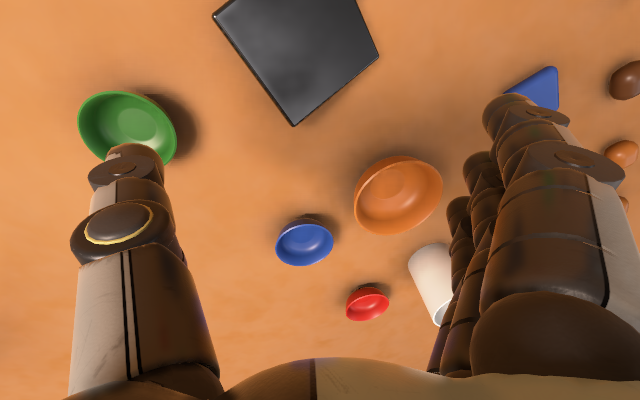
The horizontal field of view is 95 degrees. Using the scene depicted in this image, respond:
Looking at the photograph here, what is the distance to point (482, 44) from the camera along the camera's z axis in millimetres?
272

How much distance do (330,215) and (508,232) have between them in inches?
11.79

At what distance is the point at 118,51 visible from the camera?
0.225 metres

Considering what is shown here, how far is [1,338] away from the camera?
0.388 meters

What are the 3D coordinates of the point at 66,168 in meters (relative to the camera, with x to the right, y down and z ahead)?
(-0.234, -0.029, 0.271)

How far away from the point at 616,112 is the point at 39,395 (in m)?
0.932

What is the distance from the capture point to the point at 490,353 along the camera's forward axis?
0.151 ft

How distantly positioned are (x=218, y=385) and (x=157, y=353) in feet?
0.053

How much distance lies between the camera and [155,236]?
9.3 cm

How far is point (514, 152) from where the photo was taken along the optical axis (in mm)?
100

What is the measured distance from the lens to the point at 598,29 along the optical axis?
0.283 m

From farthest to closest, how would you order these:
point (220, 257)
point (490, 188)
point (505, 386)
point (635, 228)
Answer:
point (635, 228) > point (220, 257) > point (490, 188) > point (505, 386)

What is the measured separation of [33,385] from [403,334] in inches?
25.02

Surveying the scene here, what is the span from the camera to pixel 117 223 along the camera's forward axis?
9.1cm

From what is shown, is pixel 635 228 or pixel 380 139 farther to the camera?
pixel 635 228

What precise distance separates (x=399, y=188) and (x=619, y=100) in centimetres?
27.1

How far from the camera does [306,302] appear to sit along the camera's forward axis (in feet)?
1.521

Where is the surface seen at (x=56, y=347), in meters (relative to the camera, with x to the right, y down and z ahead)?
(-0.378, 0.211, 0.419)

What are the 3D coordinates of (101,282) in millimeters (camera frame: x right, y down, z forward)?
(-58, 22, 77)

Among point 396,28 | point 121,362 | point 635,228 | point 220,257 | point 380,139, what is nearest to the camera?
point 121,362

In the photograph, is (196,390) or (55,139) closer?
(196,390)

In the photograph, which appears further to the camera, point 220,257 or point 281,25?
point 220,257

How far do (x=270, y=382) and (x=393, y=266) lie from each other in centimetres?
43.8
